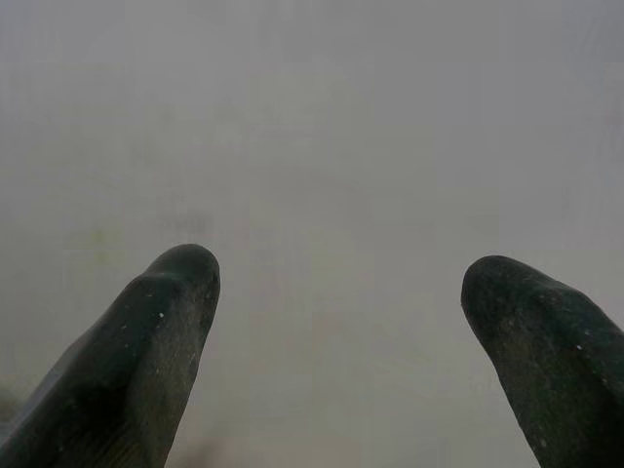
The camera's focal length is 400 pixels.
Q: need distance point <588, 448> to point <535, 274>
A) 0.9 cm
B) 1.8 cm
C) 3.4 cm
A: C
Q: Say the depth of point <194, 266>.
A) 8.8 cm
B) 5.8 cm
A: A
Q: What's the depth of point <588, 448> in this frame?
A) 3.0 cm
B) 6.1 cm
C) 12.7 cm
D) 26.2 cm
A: B
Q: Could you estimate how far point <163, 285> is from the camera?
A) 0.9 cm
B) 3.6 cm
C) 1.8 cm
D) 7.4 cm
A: D
